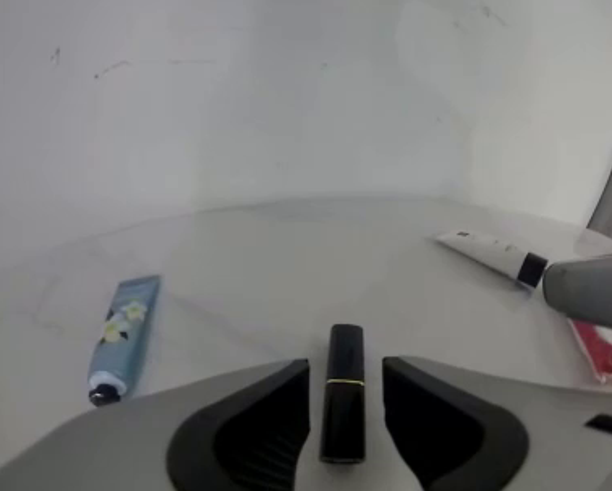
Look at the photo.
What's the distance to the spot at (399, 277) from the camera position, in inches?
Approximately 7.9 in
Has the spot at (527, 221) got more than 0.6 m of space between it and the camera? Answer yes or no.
No
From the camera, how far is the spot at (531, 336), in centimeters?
Approximately 14.0 cm
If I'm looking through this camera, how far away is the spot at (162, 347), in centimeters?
Approximately 14.1 cm
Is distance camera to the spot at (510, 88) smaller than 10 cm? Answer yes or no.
No
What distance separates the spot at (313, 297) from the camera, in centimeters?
Approximately 18.2 cm
